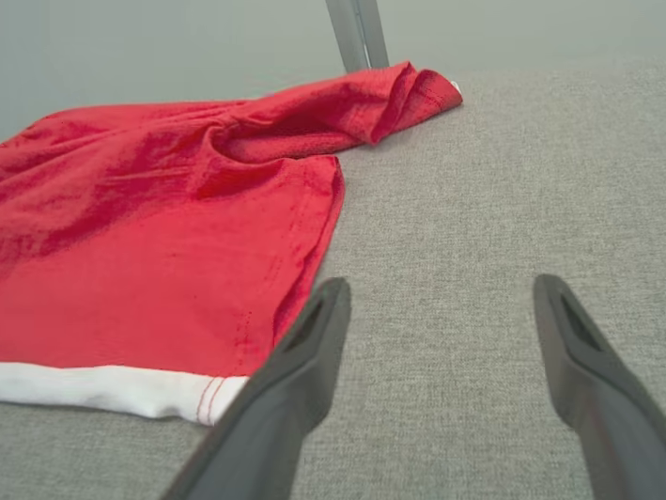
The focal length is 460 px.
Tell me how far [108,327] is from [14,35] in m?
0.85

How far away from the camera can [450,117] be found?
1.043 ft

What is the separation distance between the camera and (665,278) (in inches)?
6.72

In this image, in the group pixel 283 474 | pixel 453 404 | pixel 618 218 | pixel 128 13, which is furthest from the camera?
pixel 128 13

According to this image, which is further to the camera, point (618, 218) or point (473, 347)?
point (618, 218)

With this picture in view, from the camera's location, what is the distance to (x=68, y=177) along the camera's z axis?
30.3cm

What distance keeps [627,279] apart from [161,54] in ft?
2.73

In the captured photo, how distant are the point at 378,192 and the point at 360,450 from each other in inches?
5.81

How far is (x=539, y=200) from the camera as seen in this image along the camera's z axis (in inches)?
8.87

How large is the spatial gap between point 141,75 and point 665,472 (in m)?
0.94

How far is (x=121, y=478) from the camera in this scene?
186 mm

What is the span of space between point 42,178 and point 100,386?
165mm

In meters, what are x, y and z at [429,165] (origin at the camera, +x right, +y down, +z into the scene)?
(0.059, -0.051, 0.276)

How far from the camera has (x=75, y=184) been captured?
0.985 feet

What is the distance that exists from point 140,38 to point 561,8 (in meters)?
0.66

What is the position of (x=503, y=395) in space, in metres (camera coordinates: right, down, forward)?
(0.062, 0.053, 0.159)

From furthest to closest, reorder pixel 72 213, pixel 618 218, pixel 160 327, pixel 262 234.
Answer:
pixel 72 213
pixel 262 234
pixel 160 327
pixel 618 218

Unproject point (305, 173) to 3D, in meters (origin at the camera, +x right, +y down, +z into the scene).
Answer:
(-0.014, -0.044, 0.274)

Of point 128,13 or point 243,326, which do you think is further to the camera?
point 128,13

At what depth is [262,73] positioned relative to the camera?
804 millimetres

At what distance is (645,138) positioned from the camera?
0.24 m

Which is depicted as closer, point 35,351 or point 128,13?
point 35,351

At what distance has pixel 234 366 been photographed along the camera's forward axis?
19.9 centimetres
